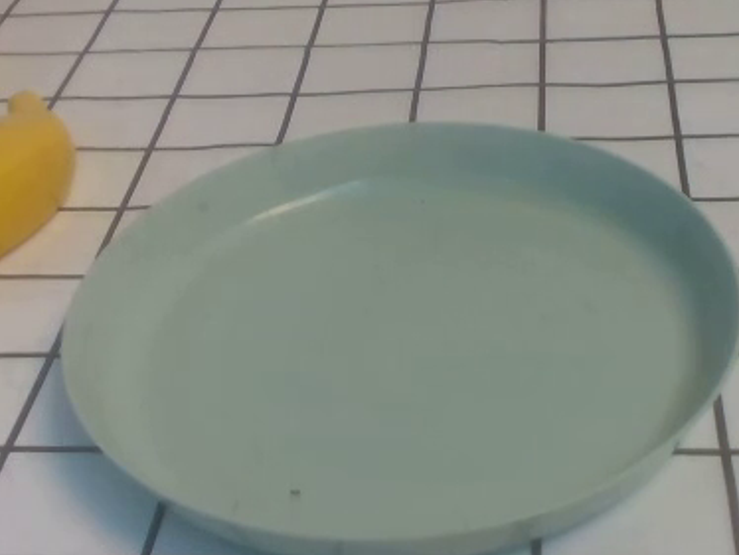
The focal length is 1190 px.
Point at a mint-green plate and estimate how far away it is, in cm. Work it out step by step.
Location: (384, 344)
Edges: (63, 357), (737, 331)
Apparent span = √((737 - 63)² + (357 - 331)²) = 675 px
Real span ≈ 19.5 cm
Distance = focal length × real span / apparent span = 1190 × 19.5 / 675 = 34.4 cm
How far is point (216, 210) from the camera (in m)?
0.41
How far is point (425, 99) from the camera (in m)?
0.49
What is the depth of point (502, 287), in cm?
38.6
